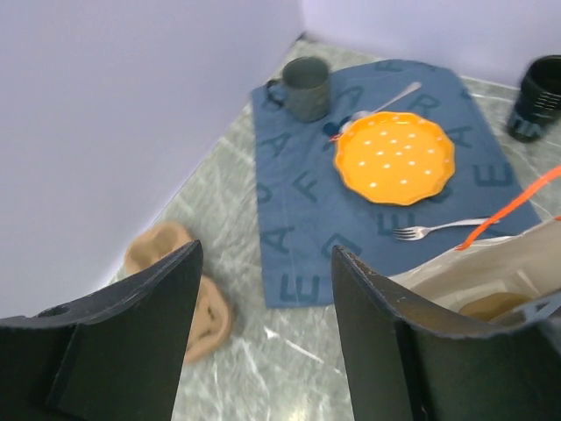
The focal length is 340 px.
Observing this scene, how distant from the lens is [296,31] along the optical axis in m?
0.800

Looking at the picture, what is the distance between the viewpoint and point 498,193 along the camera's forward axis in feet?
1.776

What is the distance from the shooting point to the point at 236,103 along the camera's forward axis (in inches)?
27.87

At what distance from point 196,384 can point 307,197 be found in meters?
0.333

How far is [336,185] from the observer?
59.2 centimetres

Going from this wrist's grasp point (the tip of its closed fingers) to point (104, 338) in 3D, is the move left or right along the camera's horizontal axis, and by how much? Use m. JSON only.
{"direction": "left", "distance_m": 0.029}

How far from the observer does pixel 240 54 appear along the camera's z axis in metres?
0.661

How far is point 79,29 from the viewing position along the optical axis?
0.391 m

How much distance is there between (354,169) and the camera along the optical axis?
59.7cm

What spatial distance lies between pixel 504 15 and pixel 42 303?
2.876ft

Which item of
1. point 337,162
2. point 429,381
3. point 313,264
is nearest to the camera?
point 429,381

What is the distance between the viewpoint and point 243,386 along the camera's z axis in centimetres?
47.1

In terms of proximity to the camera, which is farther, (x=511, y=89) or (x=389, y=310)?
(x=511, y=89)

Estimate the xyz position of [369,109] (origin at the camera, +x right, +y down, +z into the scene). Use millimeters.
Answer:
(175, -201, 664)

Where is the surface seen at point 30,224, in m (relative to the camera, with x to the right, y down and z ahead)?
(-0.317, 0.016, 0.432)

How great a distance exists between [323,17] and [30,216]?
2.292 feet

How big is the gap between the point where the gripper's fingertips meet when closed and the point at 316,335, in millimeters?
377

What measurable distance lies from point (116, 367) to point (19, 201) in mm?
438

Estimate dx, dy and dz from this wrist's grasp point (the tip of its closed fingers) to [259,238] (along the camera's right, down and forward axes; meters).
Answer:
(-0.027, 0.025, 0.426)

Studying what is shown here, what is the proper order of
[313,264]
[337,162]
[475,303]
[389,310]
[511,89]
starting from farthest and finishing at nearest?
[511,89] → [337,162] → [313,264] → [475,303] → [389,310]

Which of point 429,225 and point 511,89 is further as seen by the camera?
point 511,89

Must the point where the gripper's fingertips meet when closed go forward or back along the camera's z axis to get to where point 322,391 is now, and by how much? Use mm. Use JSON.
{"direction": "forward", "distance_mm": 303}

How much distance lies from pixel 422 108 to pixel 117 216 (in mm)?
581

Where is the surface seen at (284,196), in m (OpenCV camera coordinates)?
(0.009, -0.029, 0.600)

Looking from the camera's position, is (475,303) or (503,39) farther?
(503,39)

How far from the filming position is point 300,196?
0.594 m

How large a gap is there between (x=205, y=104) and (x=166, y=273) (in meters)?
0.576
